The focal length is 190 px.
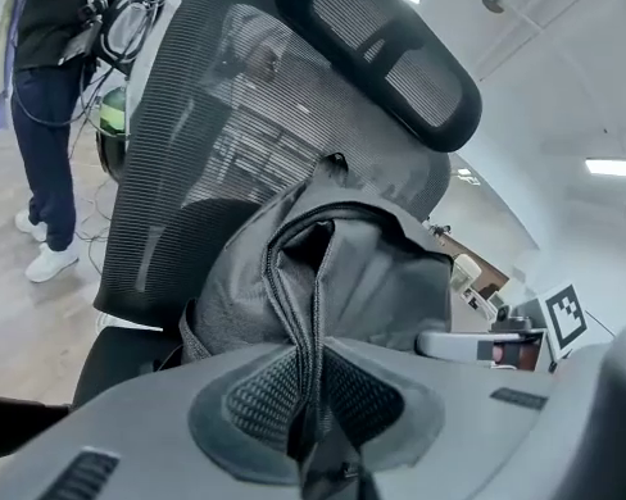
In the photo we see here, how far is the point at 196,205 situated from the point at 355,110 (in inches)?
9.96

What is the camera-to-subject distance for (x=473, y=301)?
9.549ft

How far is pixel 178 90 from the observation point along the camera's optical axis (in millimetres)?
131

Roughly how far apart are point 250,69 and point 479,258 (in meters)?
5.106

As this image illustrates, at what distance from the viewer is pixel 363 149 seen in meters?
0.272

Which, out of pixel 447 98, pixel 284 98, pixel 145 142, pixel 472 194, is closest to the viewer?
pixel 145 142

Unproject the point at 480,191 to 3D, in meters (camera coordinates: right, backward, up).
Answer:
(3.910, -3.631, 1.332)

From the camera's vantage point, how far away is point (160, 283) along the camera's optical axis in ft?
0.703

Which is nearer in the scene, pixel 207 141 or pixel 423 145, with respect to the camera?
pixel 207 141

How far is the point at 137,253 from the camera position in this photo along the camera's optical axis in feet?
0.595

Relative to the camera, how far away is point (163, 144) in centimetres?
14.9

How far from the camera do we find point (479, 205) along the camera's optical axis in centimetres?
366.4

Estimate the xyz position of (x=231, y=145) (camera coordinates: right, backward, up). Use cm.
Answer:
(-9.0, -18.9, 11.6)

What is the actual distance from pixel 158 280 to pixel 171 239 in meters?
0.064

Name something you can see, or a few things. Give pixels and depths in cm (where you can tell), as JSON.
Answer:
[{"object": "grey bag", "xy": [371, 282]}, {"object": "black chair", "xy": [187, 144], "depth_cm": 16.3}]

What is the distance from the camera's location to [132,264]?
18.3 centimetres

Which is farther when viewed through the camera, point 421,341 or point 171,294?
point 171,294

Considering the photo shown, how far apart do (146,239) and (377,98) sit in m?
0.371
